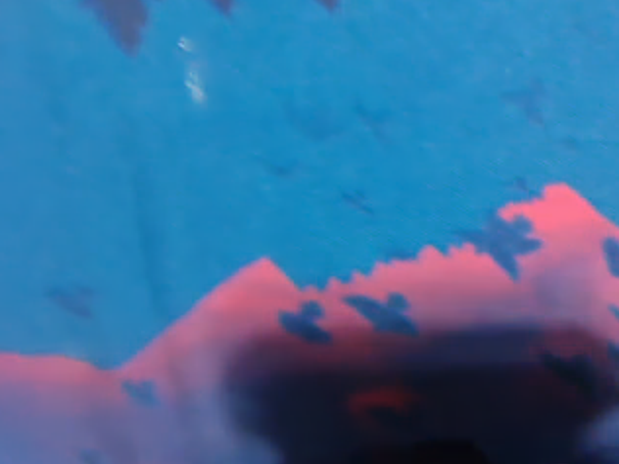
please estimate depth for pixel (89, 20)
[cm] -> 21
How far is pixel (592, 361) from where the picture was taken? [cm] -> 23
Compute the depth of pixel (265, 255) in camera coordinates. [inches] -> 8
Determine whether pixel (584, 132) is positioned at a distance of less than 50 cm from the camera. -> yes
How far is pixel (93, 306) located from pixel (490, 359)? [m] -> 0.10
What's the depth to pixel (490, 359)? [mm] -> 222
